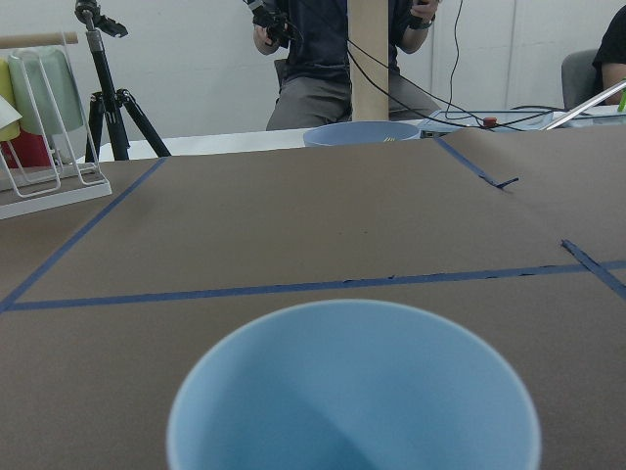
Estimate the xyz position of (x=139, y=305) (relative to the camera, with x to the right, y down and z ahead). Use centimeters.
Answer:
(-11.7, 4.6, 30.5)

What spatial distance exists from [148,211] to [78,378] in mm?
253

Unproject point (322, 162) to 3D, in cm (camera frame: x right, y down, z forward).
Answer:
(1.1, -9.9, 59.4)

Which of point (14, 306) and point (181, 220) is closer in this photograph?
point (14, 306)

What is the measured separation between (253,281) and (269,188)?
205 millimetres

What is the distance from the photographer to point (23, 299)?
32.4 cm

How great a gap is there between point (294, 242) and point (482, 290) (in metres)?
0.15

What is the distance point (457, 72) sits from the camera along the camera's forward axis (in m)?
2.43

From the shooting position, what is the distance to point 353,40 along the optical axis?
115.7cm

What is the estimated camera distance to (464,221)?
15.42 inches

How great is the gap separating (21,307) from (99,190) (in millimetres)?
235

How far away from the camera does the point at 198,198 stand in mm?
497

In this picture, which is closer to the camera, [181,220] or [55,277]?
[55,277]

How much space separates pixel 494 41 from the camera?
93.43 inches

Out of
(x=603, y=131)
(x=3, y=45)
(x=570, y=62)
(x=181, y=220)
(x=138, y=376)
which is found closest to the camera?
(x=138, y=376)

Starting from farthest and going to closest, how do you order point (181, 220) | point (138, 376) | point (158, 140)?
1. point (158, 140)
2. point (181, 220)
3. point (138, 376)

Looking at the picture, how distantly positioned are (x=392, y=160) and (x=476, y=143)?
129 mm

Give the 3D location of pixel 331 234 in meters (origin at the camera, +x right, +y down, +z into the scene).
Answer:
(0.015, -0.003, 0.385)

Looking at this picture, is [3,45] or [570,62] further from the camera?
[570,62]

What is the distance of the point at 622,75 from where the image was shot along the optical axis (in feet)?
5.01

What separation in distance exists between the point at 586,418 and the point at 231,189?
404mm

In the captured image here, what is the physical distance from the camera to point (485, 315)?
26.8 cm

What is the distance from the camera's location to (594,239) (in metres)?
0.35
